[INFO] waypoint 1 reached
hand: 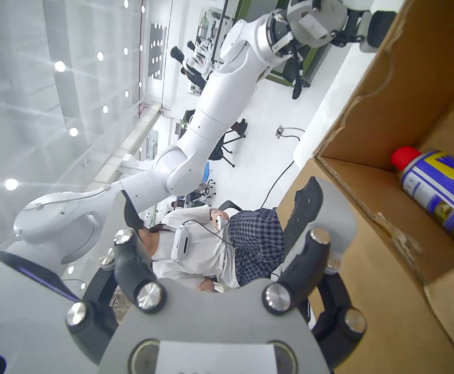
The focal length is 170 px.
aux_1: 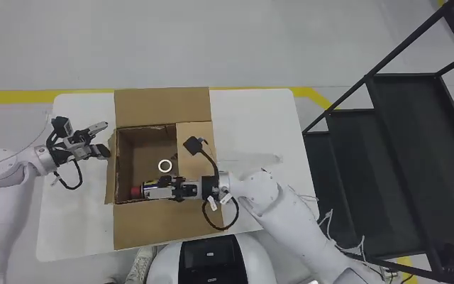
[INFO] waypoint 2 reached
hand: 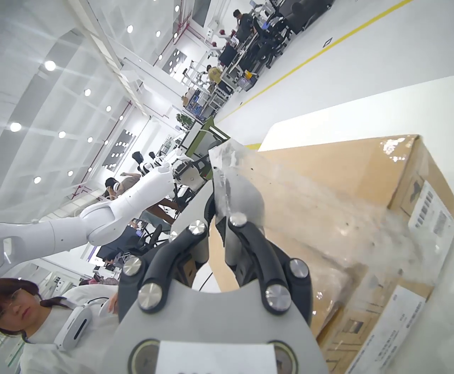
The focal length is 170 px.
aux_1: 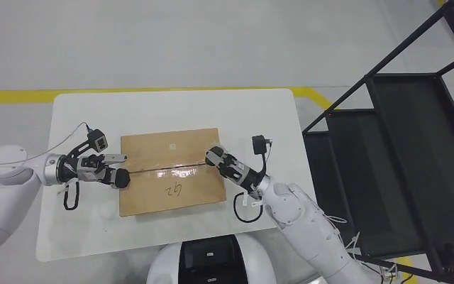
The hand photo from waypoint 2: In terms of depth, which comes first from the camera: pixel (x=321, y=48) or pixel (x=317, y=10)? pixel (x=321, y=48)
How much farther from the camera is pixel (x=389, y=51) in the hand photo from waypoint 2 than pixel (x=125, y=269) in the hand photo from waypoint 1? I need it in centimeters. 104.3 cm
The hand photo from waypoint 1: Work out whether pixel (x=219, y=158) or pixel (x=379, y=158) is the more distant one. pixel (x=219, y=158)
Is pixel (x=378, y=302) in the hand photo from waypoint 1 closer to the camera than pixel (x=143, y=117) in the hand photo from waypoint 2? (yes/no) yes
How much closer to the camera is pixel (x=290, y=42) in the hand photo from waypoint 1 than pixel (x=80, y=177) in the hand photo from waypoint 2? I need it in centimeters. 557.3 cm
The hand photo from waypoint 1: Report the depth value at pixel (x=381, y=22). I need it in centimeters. 18.5 cm
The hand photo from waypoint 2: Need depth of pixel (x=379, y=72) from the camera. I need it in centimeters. 111.2 cm
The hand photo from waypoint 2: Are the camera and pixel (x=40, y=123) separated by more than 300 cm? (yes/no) yes
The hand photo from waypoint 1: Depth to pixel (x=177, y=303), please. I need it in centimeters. 5.6 cm
